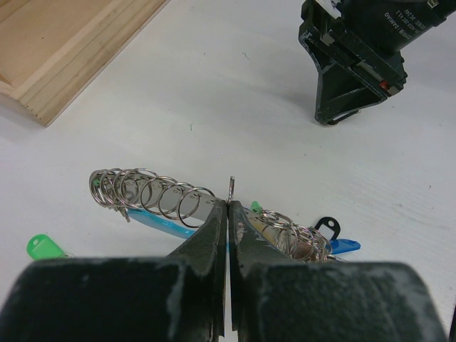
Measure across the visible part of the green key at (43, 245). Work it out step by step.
Actual span: about 3.2 cm
Edge pixels: (26, 247), (57, 245)
Apparent span = sqrt((57 - 26)^2 + (247 - 245)^2) = 31 px
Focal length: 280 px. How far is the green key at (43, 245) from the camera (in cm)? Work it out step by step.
Distance from the camera = focal length * actual span / apparent span = 280 * 3.2 / 31 = 28.9 cm
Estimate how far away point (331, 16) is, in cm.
20.2
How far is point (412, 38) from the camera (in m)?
0.201
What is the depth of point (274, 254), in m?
0.079
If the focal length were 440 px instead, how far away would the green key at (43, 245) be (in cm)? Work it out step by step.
Distance from the camera = focal length * actual span / apparent span = 440 * 3.2 / 31 = 45.4 cm
